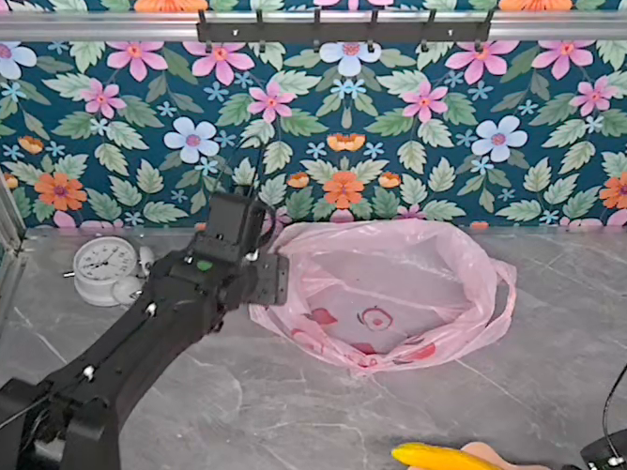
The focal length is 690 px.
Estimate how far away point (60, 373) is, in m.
0.537
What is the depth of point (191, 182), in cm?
118.9
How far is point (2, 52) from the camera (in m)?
0.995
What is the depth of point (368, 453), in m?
0.969
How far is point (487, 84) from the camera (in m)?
1.048
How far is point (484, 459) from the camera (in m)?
0.898
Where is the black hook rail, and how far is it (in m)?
(258, 31), 0.937 m
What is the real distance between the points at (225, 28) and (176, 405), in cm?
53.7
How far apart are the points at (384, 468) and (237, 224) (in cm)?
42.1
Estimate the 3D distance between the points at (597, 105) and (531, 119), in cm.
10.0
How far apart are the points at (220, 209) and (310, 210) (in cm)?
52.4
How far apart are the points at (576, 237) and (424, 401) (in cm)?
46.2
